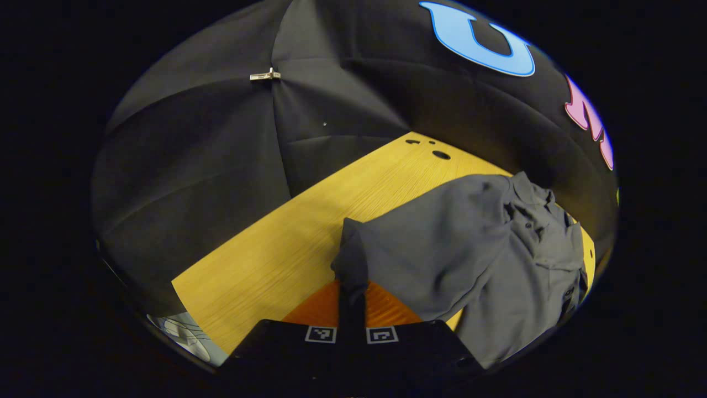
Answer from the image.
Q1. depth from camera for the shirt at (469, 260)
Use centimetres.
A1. I'd estimate 16.3 cm.

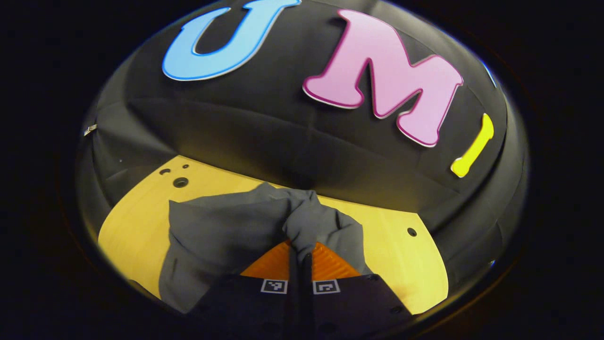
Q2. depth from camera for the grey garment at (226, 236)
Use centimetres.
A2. I'd estimate 23.1 cm.

